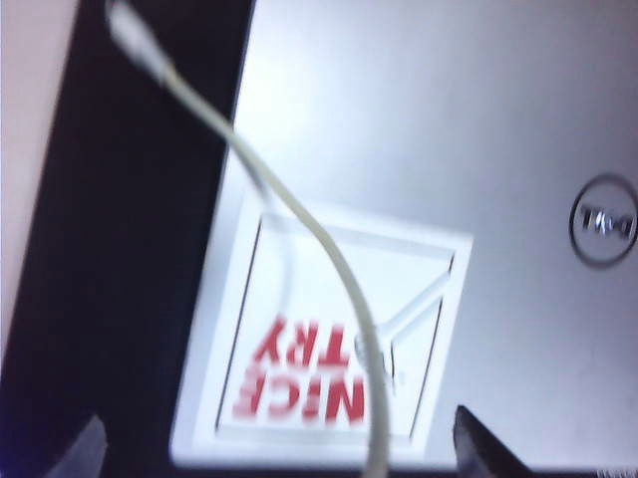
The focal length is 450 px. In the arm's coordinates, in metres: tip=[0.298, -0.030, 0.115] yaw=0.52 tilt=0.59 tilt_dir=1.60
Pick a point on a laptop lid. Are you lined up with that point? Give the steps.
Laptop lid: at (449, 130)
Where the gripper would land: (243, 334)
Error right in the image ~ 0.079 m
Error up in the image ~ 0.078 m
Image right, in the arm's axes = (cos(yaw), sin(yaw)) = (cos(0.52), sin(0.52)) = (0.868, 0.497)
Image up, in the arm's axes = (-sin(yaw), cos(yaw)) = (-0.497, 0.868)
Move = error right * image right + error up * image up = 0.079 * (0.868, 0.497) + 0.078 * (-0.497, 0.868) = (0.030, 0.107) m
New position = tip + move = (0.298, -0.030) + (0.030, 0.107) = (0.328, 0.077) m
Distance to move = sqrt(0.030**2 + 0.107**2) = 0.111 m
Lined up (within 0.02 m)? 0.111 >= 0.02, so no
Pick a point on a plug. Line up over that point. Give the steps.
Plug: at (125, 24)
Where the gripper would land: (243, 334)
Error right in the image ~ -0.040 m
Error up in the image ~ 0.107 m
Image right, in the arm's axes = (cos(yaw), sin(yaw)) = (cos(0.52), sin(0.52)) = (0.868, 0.497)
Image up, in the arm's axes = (-sin(yaw), cos(yaw)) = (-0.497, 0.868)
Move = error right * image right + error up * image up = -0.040 * (0.868, 0.497) + 0.107 * (-0.497, 0.868) = (-0.088, 0.073) m
New position = tip + move = (0.298, -0.030) + (-0.088, 0.073) = (0.210, 0.043) m
Distance to move = sqrt((-0.088)**2 + 0.073**2) = 0.114 m
Lined up to begin with (within 0.02 m)? 0.114 >= 0.02, so no
